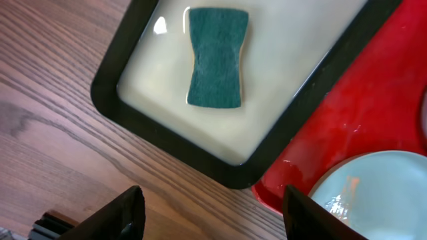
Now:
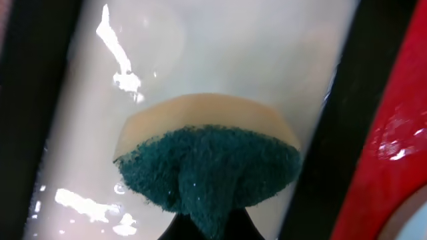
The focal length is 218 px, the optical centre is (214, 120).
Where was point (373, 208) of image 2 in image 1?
[341, 126]
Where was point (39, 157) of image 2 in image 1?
[142, 28]
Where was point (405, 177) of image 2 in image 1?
[368, 112]
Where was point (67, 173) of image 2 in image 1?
[156, 45]
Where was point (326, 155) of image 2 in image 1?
[323, 76]
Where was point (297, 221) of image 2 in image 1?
[291, 115]
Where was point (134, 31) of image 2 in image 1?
out of view
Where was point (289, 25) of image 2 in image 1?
out of view
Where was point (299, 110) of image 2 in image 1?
[316, 45]
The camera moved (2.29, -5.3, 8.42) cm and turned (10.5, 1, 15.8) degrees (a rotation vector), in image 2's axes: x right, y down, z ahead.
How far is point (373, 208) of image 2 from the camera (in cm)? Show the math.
Same point in image 1: (341, 126)
Lens distortion: small
With the camera's turn undone = (341, 126) rotated by (-10.5, -1, -15.8) degrees = (339, 131)
Shift in y = 131 - 208 = -77 px
Pixels from centre = 131 - 120 = 11 px
Depth = (focal length · move down - pixels from centre · move ahead) / shift = (218 · (-5.3) - 11 · 8.42) / (-77) = (-1155.4 - 92.62) / (-77) = -1248.02 / (-77) = 16.2 cm
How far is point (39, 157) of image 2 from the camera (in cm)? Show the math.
Same point in image 1: (142, 28)
Lens distortion: small
With the camera's turn undone = (142, 28) rotated by (-10.5, -1, -15.8) degrees = (125, 93)
Shift in x = 125 - 39 = 86 px
Pixels from centre = 125 - 214 = -89 px
Depth = (focal length · move right - pixels from centre · move ahead) / shift = (218 · 2.29 - (-89) · 8.42) / 86 = (499.22 - (-749.38)) / 86 = 1248.6 / 86 = 14.5 cm
